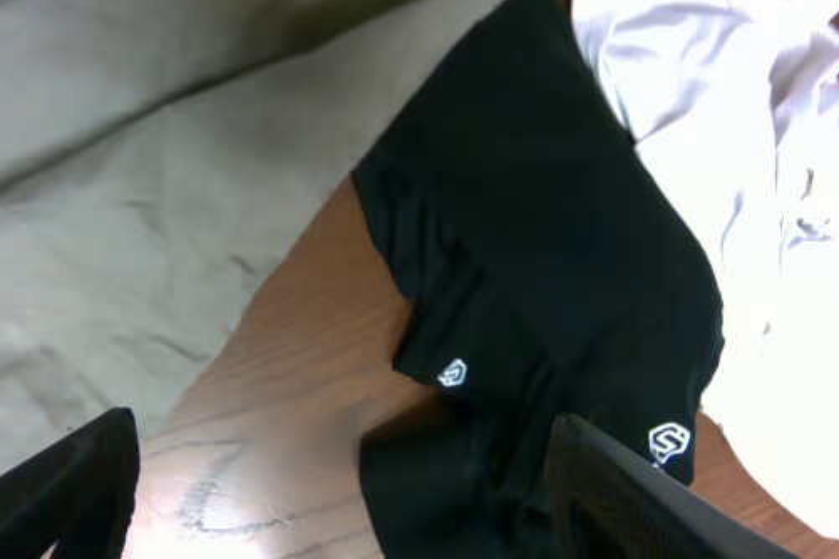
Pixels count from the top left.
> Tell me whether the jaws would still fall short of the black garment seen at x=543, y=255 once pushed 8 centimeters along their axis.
yes
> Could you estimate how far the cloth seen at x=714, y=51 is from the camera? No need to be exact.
32 centimeters
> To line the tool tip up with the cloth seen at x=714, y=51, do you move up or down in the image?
up
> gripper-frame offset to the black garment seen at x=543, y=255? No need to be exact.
right: 10 centimeters / down: 4 centimeters / forward: 18 centimeters
